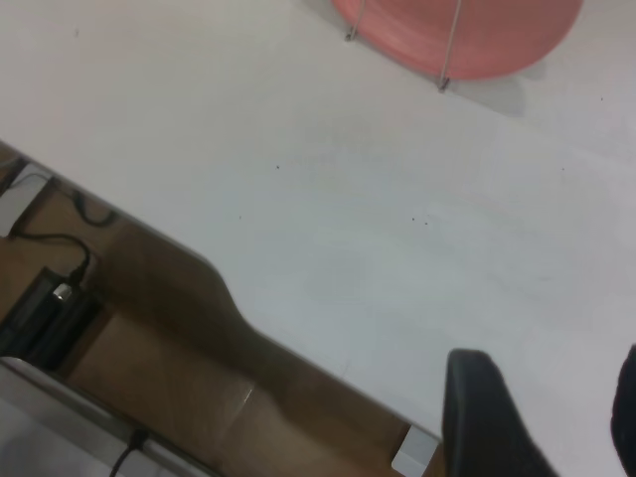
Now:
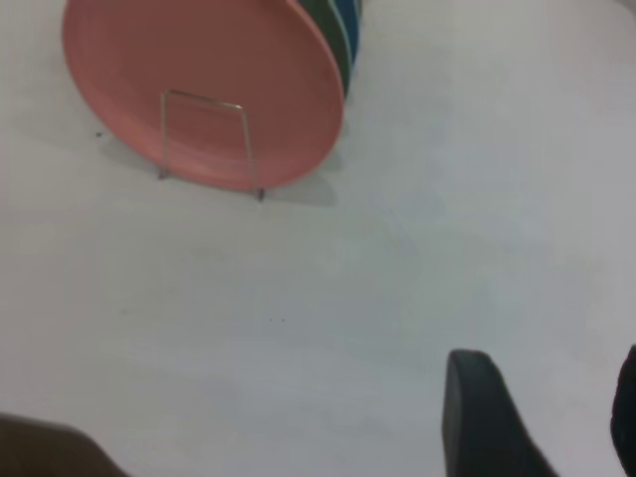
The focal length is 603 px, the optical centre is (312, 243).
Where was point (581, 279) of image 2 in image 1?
out of view
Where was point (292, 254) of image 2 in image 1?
[458, 159]
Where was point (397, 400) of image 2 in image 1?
[518, 340]
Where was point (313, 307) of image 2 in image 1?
[462, 220]
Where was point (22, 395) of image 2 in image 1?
[171, 214]
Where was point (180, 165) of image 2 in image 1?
[371, 30]
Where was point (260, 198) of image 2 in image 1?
[443, 87]
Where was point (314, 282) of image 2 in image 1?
[471, 195]
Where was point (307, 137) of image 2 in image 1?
[519, 34]
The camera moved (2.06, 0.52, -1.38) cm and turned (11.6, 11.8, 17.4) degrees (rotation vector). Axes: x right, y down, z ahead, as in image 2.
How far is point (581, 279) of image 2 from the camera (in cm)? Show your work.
In image 1: out of view, so can't triangulate
Estimated depth ≈ 49.2 cm
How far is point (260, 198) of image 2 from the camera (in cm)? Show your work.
In image 1: (443, 87)
Lens distortion: small
With the camera's turn undone = (443, 87) rotated by (-11.6, -11.8, -17.4) degrees = (284, 201)
Shift in x = 284 - 260 = 24 px
Pixels from centre = 284 - 312 = -28 px
Depth = (focal length × move right - pixels from centre × move ahead) / shift = (603 × 2.06 - (-28) × (-1.38)) / 24 = (1242.18 - 38.64) / 24 = 1203.54 / 24 = 50.1 cm
